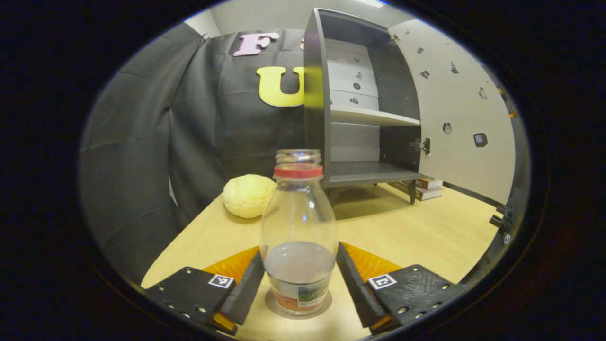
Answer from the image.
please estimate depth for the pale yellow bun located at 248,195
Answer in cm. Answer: 37.5 centimeters
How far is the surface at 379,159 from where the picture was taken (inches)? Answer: 25.9 inches
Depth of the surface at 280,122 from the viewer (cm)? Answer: 70.1 centimeters
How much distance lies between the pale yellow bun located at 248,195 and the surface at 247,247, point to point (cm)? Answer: 15.4 centimeters
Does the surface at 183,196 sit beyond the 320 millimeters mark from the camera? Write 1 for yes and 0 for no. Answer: 1
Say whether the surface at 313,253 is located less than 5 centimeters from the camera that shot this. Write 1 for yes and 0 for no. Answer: 0
